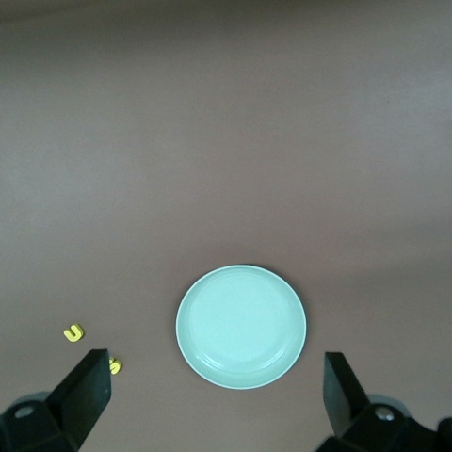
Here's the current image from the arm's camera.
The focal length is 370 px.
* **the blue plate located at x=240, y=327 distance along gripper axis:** 40 centimetres
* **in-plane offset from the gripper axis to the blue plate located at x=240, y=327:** right by 1 centimetre and down by 14 centimetres
